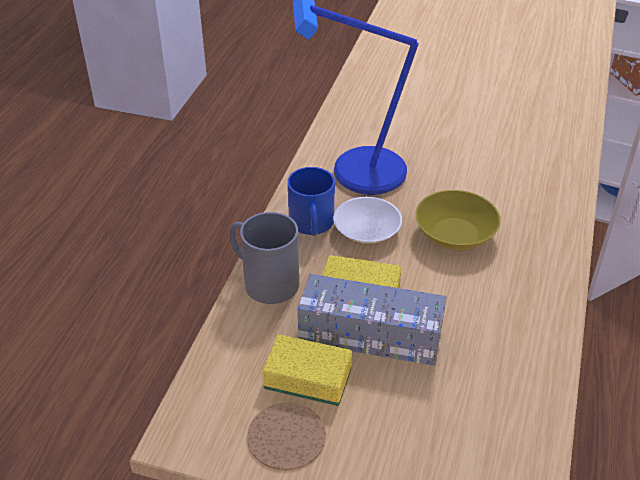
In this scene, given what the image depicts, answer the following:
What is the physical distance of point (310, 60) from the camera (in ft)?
11.567

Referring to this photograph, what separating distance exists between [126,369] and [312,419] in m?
1.333

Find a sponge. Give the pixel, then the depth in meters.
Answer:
(307, 369), 1.117 meters

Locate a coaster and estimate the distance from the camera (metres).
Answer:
[286,436], 1.080 metres

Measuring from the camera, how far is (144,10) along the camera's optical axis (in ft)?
9.545

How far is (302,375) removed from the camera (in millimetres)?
1109

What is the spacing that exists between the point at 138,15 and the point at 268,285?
1972 mm

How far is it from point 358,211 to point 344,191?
6.8 centimetres

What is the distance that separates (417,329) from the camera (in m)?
1.128

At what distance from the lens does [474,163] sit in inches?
59.39

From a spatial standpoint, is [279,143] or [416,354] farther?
[279,143]

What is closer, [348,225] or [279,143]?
[348,225]

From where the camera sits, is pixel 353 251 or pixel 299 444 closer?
pixel 299 444

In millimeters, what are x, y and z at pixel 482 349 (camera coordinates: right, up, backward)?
(227, -153, -1191)

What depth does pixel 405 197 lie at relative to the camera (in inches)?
56.64

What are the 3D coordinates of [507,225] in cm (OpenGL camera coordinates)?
(30.4, 2.4, -138.5)

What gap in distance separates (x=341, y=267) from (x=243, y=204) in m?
1.616

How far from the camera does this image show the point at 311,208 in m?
1.310

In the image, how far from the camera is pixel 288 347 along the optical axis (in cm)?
114.5
